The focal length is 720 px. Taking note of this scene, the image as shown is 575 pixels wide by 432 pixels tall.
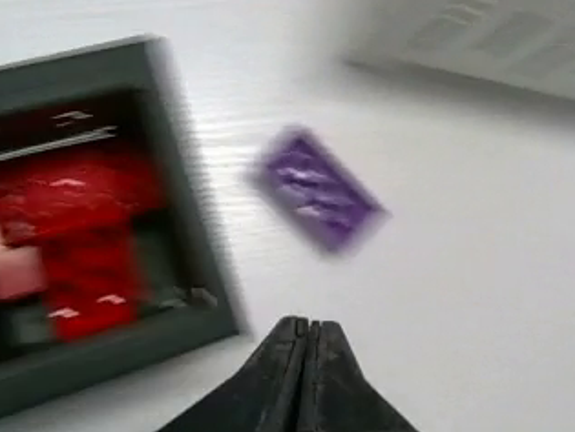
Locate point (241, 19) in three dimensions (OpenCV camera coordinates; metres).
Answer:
(-0.024, -0.108, 0.403)

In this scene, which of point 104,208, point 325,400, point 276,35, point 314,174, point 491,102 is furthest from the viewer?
point 491,102

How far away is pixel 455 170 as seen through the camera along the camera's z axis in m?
0.42

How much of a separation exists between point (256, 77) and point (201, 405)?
1.051ft

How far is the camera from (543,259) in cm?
42.8

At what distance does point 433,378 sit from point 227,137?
0.580ft

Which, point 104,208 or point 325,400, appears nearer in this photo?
point 325,400

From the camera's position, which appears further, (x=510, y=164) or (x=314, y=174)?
(x=510, y=164)

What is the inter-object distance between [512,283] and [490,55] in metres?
0.14

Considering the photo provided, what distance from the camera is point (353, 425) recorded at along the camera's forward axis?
0.283 feet

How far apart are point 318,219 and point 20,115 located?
0.17m

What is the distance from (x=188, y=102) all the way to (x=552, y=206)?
22.7 centimetres

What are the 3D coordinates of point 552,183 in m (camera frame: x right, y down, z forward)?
(0.165, -0.020, 0.438)

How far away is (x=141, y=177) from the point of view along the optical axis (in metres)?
0.29

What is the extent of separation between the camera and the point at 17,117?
244mm

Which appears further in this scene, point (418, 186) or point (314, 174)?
point (418, 186)

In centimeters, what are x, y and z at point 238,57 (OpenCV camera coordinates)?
(-2.6, -8.6, 39.9)

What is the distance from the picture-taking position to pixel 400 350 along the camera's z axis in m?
0.40

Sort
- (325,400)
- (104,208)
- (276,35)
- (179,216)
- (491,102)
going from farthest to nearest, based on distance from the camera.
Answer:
1. (491,102)
2. (276,35)
3. (104,208)
4. (179,216)
5. (325,400)

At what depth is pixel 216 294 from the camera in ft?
0.81

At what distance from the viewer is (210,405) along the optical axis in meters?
0.10

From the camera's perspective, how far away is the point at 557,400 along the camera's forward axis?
0.42 metres

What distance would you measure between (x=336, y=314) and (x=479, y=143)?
13.7 centimetres
